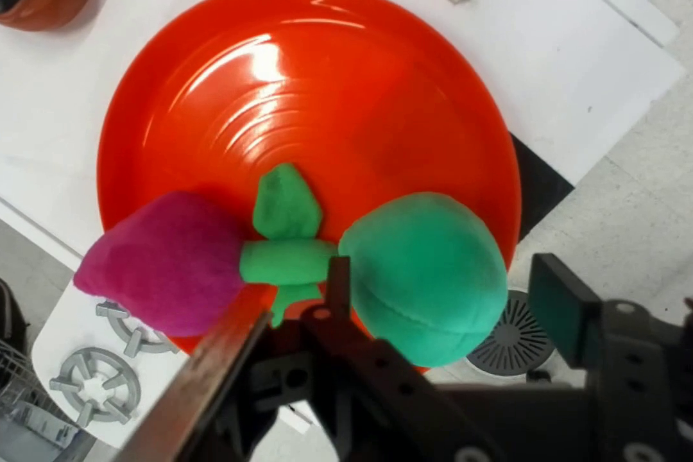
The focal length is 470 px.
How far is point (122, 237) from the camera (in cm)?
19.5
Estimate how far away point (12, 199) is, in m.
0.240
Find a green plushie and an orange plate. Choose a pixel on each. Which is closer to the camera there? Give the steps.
Green plushie: at (428, 273), depth ~ 15.8 cm
Orange plate: at (320, 84), depth ~ 20.0 cm
Comparison: 15.8 < 20.0
Answer: green plushie
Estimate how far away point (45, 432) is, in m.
1.197
